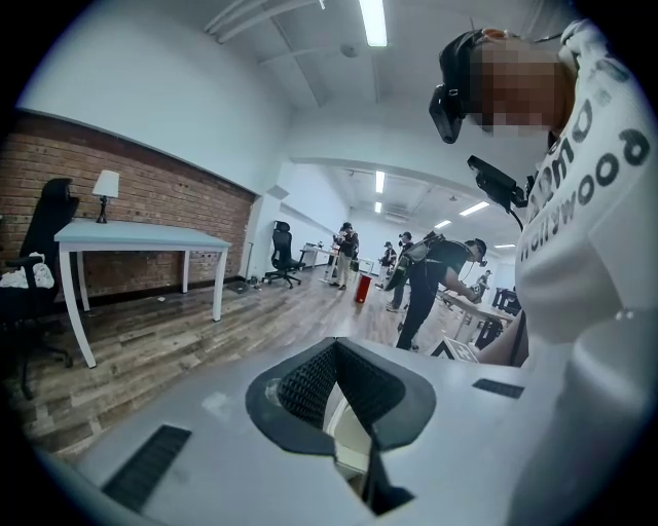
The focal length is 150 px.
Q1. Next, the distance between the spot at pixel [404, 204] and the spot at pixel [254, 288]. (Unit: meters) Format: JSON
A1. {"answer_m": 5.121}

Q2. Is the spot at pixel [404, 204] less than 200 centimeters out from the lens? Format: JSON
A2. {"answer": false}

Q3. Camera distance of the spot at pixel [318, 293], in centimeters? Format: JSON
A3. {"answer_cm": 291.5}

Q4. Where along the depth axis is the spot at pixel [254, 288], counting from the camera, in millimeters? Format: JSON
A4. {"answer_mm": 2255}

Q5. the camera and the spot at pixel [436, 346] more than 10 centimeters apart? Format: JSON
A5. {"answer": true}

